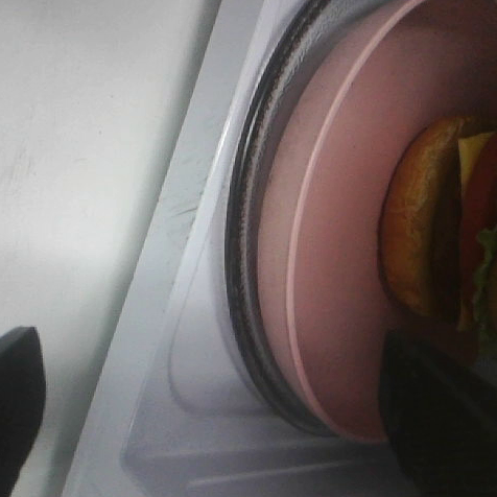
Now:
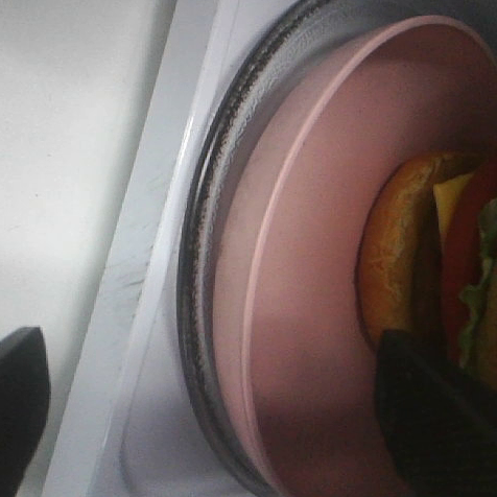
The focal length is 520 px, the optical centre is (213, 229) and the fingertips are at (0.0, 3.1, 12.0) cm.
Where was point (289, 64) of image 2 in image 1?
[334, 21]
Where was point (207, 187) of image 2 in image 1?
[258, 127]
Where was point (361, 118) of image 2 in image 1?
[395, 79]
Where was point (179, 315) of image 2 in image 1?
[226, 242]
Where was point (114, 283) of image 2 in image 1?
[167, 213]
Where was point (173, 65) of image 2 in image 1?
[229, 18]
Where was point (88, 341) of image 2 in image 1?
[141, 263]
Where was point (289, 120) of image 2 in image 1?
[335, 70]
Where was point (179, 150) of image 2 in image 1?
[234, 92]
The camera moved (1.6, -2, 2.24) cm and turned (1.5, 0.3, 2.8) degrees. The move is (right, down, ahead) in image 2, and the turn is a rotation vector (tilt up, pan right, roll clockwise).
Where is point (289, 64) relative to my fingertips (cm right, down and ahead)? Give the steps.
Match in image 1: (334, 21)
Lens distortion: small
With the camera's turn undone = (334, 21) rotated by (-1.5, -0.3, -2.8) degrees = (320, 31)
Parallax in y = 31 - 64 = -33 px
Pixels from centre = 31 - 229 = -198 px
Depth = (focal length * move down - pixels from centre * move ahead) / parallax = (520 * (-2) - (-198) * 2.24) / (-33) = (-1040 - (-443.52)) / (-33) = -596.48 / (-33) = 18.1 cm
Right of the camera = (x - centre x) * depth / focal length = (289 - 213) * 18.1 / 520 = 2.6 cm
Down from the camera = (y - centre y) * depth / focal length = (64 - 229) * 18.1 / 520 = -5.7 cm
From the fingertips = (right, down, depth) - fingertips = (2.6, -5.7, 18.1) - (0.0, 3.1, 12.0) = (2.6, -8.8, 6.1) cm
Between the fingers? no
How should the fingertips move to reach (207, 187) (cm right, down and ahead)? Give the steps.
Match in image 1: (258, 127)
Lens distortion: small
With the camera's turn undone = (258, 127) rotated by (-1.5, -0.3, -2.8) degrees = (250, 139)
Parallax in y = 139 - 187 = -48 px
Pixels from centre = 139 - 229 = -90 px
Depth = (focal length * move down - pixels from centre * move ahead) / parallax = (520 * (-2) - (-90) * 2.24) / (-48) = (-1040 - (-201.6)) / (-48) = -838.4 / (-48) = 17.5 cm
Right of the camera = (x - centre x) * depth / focal length = (207 - 213) * 17.5 / 520 = -0.2 cm
Down from the camera = (y - centre y) * depth / focal length = (187 - 229) * 17.5 / 520 = -1.4 cm
From the fingertips = (right, down, depth) - fingertips = (-0.2, -1.4, 17.5) - (0.0, 3.1, 12.0) = (-0.2, -4.5, 5.5) cm
Between the fingers? no
